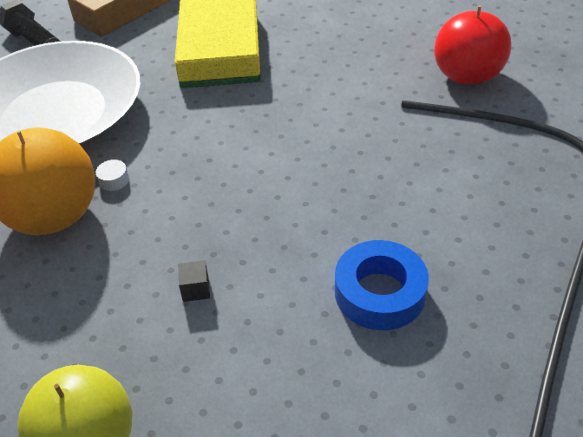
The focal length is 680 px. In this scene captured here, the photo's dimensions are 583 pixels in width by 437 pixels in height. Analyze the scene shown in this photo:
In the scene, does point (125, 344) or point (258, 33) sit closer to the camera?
point (125, 344)

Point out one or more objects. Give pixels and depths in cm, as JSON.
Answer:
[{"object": "bolt", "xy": [23, 23], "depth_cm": 66.2}, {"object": "cap", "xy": [112, 175], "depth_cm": 52.4}, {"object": "sponge", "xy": [217, 42], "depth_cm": 61.3}, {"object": "cube", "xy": [193, 281], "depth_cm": 44.1}]

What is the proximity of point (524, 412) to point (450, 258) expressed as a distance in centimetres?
11.5

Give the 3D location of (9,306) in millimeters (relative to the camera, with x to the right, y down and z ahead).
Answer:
(-192, 60, 455)

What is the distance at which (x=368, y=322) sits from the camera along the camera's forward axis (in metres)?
0.429

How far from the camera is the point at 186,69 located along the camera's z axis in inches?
23.72

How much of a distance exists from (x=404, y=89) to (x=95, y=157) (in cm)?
27.0

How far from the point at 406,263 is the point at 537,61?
28.3 cm

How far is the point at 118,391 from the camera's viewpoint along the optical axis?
14.28 inches

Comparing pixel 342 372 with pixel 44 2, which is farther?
pixel 44 2

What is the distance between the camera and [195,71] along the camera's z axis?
60.4 centimetres

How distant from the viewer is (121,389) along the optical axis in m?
0.368

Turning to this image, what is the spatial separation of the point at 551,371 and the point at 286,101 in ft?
1.027

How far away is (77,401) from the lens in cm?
34.5

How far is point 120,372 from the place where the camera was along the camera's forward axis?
41.8 centimetres

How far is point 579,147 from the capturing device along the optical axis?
0.537 m

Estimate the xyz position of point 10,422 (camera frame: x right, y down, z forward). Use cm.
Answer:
(-16.6, 12.1, 39.6)

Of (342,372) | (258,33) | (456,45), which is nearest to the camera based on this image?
(342,372)
